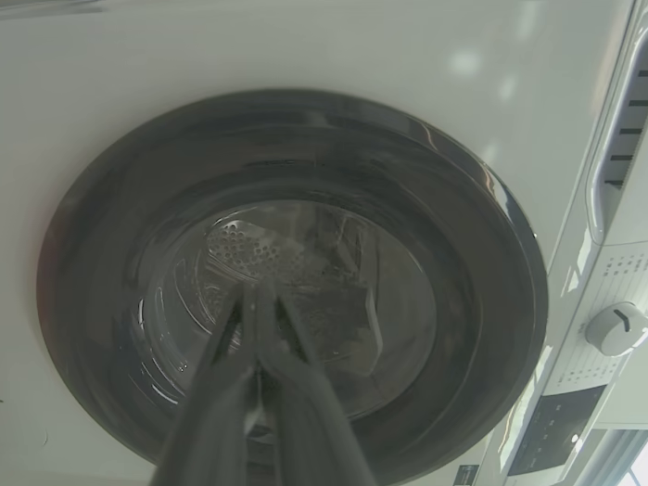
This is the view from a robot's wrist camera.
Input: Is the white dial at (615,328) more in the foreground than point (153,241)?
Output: nope
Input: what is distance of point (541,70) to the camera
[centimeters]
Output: 35.5 cm
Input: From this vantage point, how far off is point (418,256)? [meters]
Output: 0.412 m
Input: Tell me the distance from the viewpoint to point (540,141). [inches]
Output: 15.0 in
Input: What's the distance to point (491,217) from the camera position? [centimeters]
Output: 36.5 cm
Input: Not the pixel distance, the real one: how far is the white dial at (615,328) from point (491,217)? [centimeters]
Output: 22.3 cm
